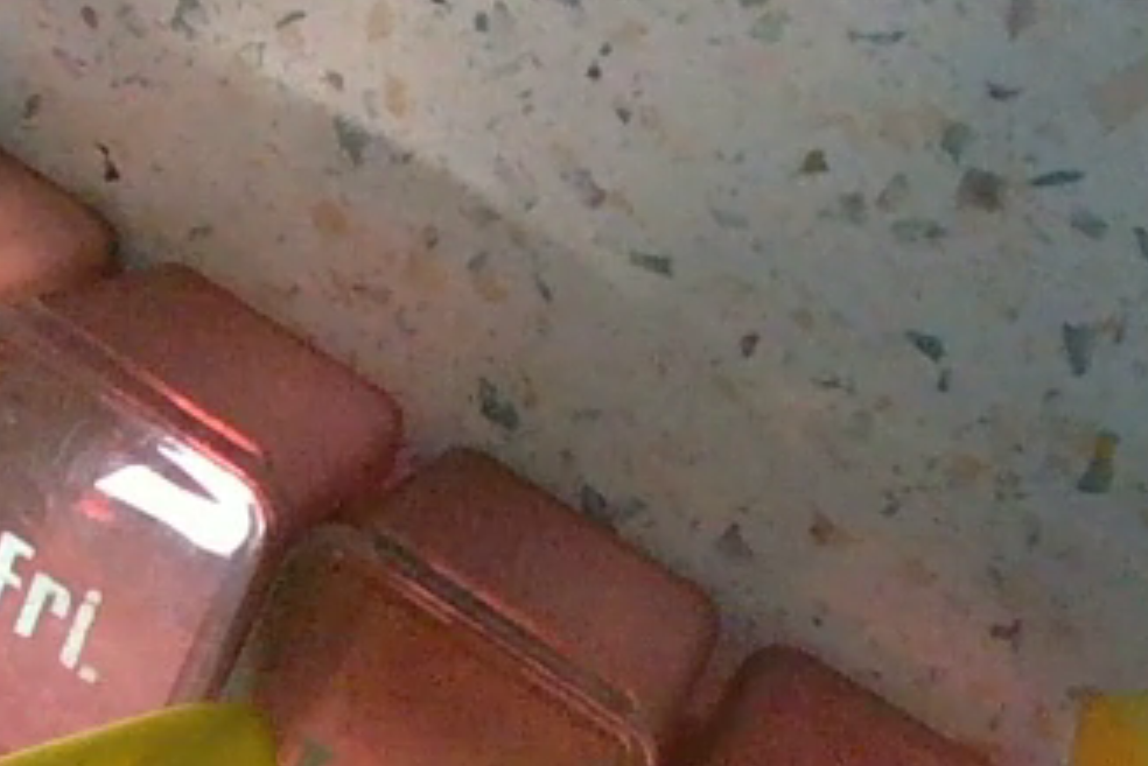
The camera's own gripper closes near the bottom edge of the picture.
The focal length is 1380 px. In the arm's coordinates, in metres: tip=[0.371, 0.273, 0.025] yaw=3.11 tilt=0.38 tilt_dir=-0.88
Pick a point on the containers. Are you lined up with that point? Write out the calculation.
Containers: at (463, 697)
Going straight down, the gripper lands at: (665, 763)
Error right in the picture ≈ -0.012 m
Error up in the picture ≈ 0.007 m
Picture right, in the arm's axes = (cos(yaw), sin(yaw)) = (cos(3.11), sin(3.11)) = (-1.000, 0.032)
Picture up, in the arm's axes = (-sin(yaw), cos(yaw)) = (-0.032, -1.000)
Move = error right · picture right + error up · picture up = -0.012 · (-1.000, 0.032) + 0.007 · (-0.032, -1.000) = (0.012, -0.007) m
Goal = tip + move = (0.371, 0.273) + (0.012, -0.007) = (0.383, 0.266) m
Distance to move = √(0.012² + (-0.007)²) = 0.014 m
Lined up (within 0.02 m)? 0.014 < 0.02, so yes
